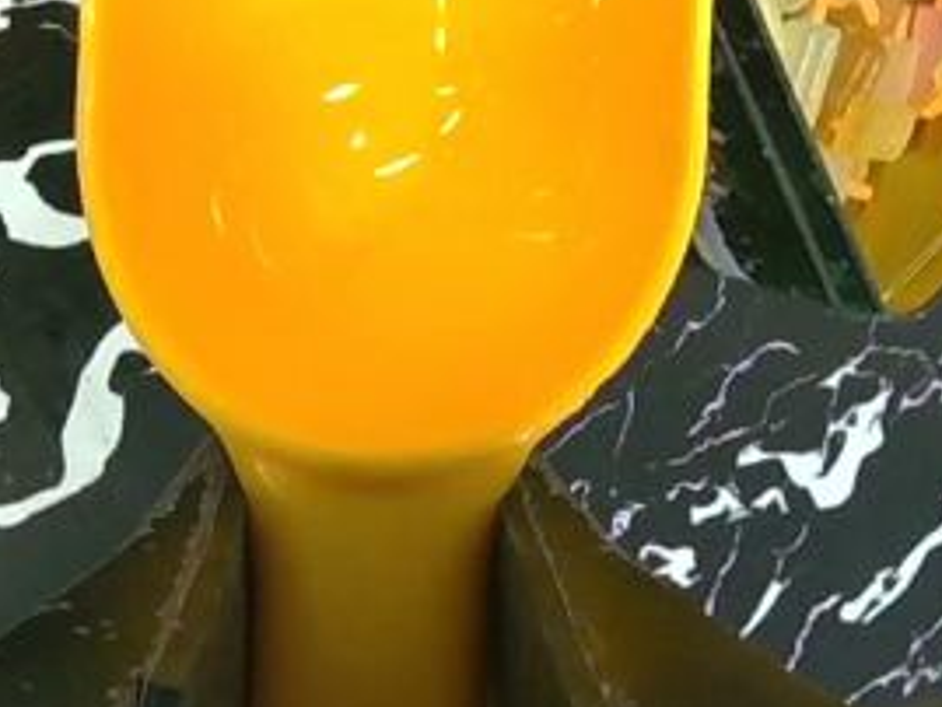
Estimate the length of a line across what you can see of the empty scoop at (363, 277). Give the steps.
Actual size ~ 5.0 cm
Edges: (101, 272), (668, 283)
Size in the image = sqrt((668 - 101)**2 + (283 - 272)**2) = 567 px
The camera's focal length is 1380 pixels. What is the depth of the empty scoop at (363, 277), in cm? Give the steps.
Distance from the camera = focal length * actual size / size in the image = 1380 * 5.0 / 567 = 12.2 cm
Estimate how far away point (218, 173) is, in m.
0.121
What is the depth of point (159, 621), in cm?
9.6
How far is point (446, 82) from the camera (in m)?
0.120
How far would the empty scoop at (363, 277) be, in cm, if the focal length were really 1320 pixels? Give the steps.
Distance from the camera = focal length * actual size / size in the image = 1320 * 5.0 / 567 = 11.6 cm
